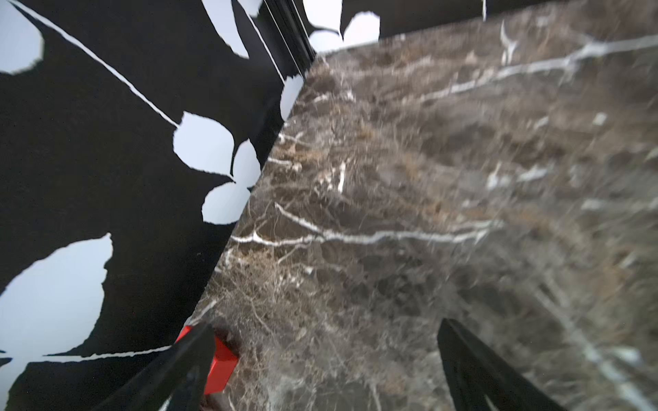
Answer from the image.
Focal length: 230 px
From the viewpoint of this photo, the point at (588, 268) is 158 millimetres away.
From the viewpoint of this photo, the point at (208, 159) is 329 millimetres away.
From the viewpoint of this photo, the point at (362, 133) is 298 millimetres away.
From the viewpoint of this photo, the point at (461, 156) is 231 millimetres away.
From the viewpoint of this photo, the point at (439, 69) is 297 millimetres away.
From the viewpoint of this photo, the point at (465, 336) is 80 millimetres away.
